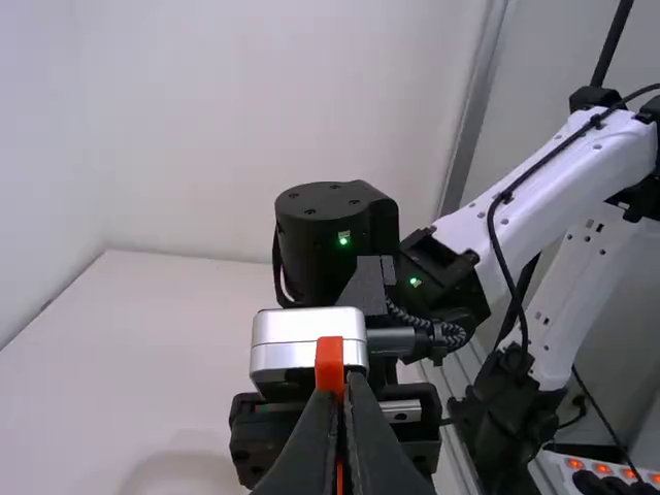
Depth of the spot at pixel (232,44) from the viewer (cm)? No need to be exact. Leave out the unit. 78
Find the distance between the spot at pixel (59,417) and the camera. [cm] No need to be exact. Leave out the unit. 52
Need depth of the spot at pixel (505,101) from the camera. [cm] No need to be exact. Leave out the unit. 80
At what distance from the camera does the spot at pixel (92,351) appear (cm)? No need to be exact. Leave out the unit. 64
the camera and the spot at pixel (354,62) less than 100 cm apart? Yes
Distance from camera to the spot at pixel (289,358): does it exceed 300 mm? No
